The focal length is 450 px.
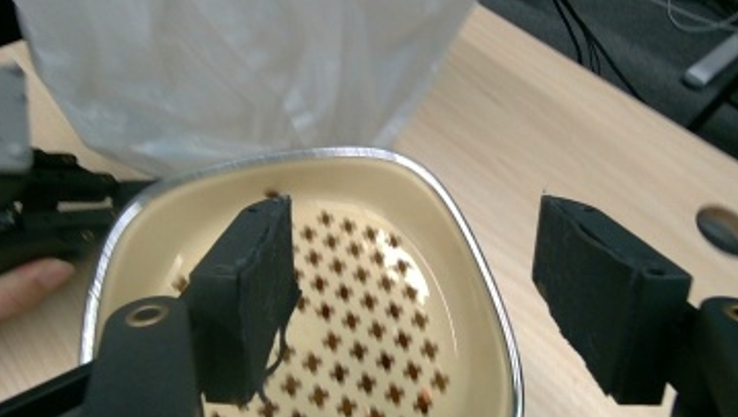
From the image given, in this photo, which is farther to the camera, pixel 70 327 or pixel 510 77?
pixel 510 77

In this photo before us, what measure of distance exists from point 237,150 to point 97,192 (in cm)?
11.1

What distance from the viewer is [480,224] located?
0.34 meters

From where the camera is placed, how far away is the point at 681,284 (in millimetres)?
66

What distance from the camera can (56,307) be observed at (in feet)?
0.92

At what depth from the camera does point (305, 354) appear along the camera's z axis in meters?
0.18

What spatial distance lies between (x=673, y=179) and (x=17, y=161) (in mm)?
451

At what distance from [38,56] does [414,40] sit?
157 millimetres

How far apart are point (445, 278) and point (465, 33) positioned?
13.84 inches

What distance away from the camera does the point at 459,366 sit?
18.0 cm

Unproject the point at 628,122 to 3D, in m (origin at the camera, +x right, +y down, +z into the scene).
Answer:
(0.243, -0.081, 0.411)

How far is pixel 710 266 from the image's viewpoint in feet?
1.10

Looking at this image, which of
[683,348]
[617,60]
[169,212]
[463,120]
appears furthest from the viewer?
[617,60]

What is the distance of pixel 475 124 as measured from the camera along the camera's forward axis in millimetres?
393

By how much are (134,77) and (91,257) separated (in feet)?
0.56

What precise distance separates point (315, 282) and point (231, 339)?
4.82 inches

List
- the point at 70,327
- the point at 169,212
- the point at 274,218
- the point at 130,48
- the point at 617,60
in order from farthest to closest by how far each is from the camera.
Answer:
the point at 617,60 > the point at 70,327 > the point at 169,212 > the point at 130,48 > the point at 274,218

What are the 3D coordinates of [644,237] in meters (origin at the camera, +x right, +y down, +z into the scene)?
(0.215, 0.022, 0.344)

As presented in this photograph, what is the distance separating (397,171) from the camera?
202mm

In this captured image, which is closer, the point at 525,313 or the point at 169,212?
the point at 169,212

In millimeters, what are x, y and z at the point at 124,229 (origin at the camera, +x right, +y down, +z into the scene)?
(-98, 8, 180)

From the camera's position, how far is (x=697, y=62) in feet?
4.82

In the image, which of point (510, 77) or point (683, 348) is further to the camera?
point (510, 77)
